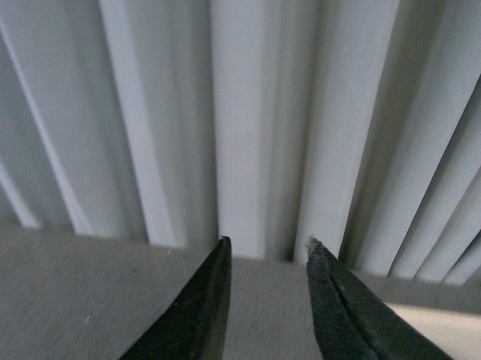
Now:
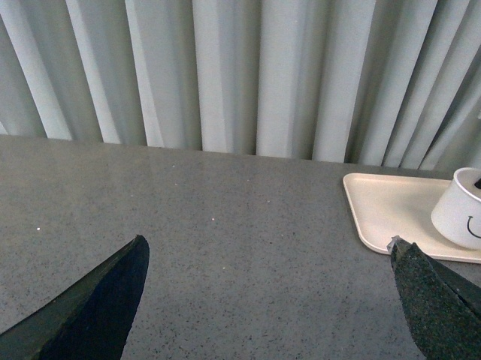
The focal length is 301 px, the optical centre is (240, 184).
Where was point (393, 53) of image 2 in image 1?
[410, 134]
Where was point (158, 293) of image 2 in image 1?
out of view
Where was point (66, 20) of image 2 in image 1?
out of view
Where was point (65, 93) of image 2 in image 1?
out of view
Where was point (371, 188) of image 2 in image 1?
hidden
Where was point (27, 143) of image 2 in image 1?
out of view
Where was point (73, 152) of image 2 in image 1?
out of view
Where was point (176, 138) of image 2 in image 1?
[112, 221]
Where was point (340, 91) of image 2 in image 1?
[331, 182]
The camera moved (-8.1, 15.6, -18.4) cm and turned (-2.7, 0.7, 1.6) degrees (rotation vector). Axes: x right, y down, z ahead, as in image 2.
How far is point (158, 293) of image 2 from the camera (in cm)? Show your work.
In image 1: out of view, so can't triangulate
Depth by eye ≈ 36.5 cm
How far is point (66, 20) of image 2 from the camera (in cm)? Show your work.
In image 1: out of view, so can't triangulate
Depth by eye ≈ 59.6 cm
